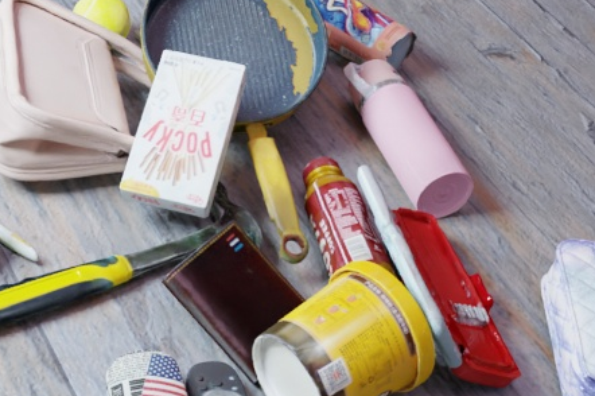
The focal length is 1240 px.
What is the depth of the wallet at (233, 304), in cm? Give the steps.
Opposite edges: (165, 276), (257, 380)
Actual span across the view ≈ 12.3 cm
Apparent span = √((257 − 165)² + (380 − 276)²) = 139 px
Depth = focal length × actual span / apparent span = 1240 × 12.3 / 139 = 109.7 cm
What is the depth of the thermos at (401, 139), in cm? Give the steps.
Opposite edges: (361, 63), (456, 212)
Actual span across the view ≈ 18.9 cm
Apparent span = √((456 − 361)² + (212 − 63)²) = 177 px
Depth = focal length × actual span / apparent span = 1240 × 18.9 / 177 = 132.4 cm
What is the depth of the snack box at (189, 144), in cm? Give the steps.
Opposite edges: (204, 56), (164, 209)
Actual span across the view ≈ 15.1 cm
Apparent span = √((204 − 164)² + (209 − 56)²) = 158 px
Depth = focal length × actual span / apparent span = 1240 × 15.1 / 158 = 118.5 cm
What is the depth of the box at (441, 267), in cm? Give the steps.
Opposite edges: (367, 166), (467, 382)
Actual span across the view ≈ 21.7 cm
Apparent span = √((467 − 367)² + (382 − 166)²) = 238 px
Depth = focal length × actual span / apparent span = 1240 × 21.7 / 238 = 113.1 cm
